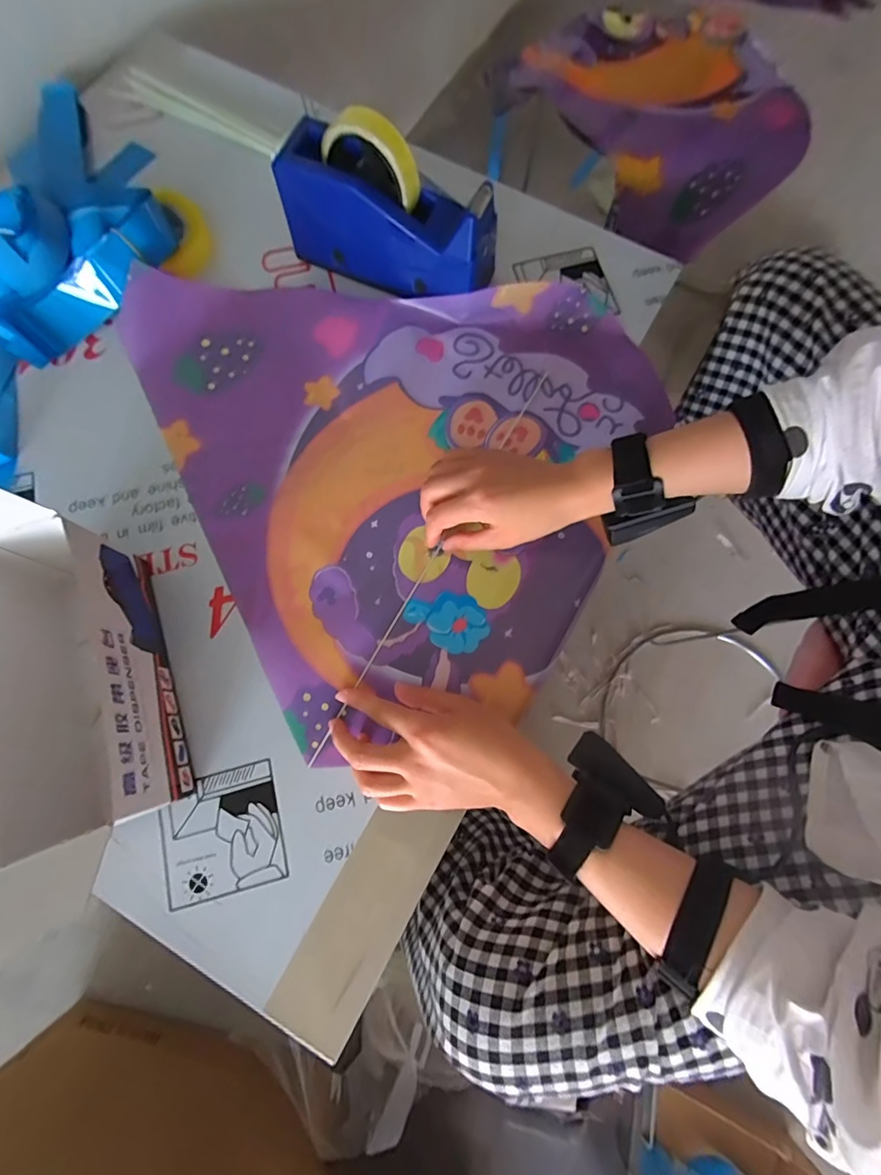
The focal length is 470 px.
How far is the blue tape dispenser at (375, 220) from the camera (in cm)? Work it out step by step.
Endpoints: (280, 202), (494, 203)
True size ≈ 20.4 cm
Size in pixels = √((494 - 280)² + (203 - 202)²) = 214 px
Distance = focal length × true size / size in pixels = 470 × 20.4 / 214 = 44.8 cm
